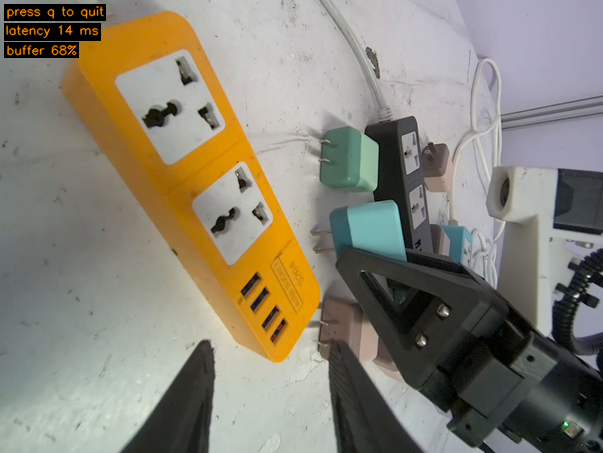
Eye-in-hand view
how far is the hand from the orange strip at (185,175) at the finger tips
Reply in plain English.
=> Roughly 7.3 cm.
